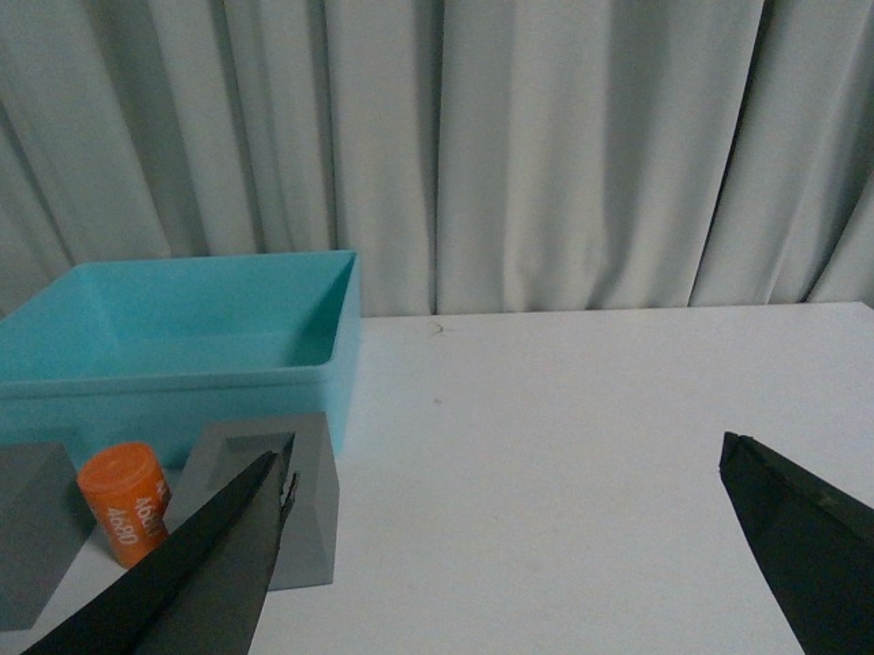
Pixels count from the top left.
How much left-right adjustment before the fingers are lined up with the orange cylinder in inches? 8.3 inches left
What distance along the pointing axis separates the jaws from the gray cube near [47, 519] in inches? approximately 6.9 inches
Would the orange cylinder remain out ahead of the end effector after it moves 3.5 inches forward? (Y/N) Y
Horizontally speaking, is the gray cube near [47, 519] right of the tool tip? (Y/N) N
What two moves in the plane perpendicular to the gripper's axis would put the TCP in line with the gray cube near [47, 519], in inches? 10.8 inches left and 8.7 inches down
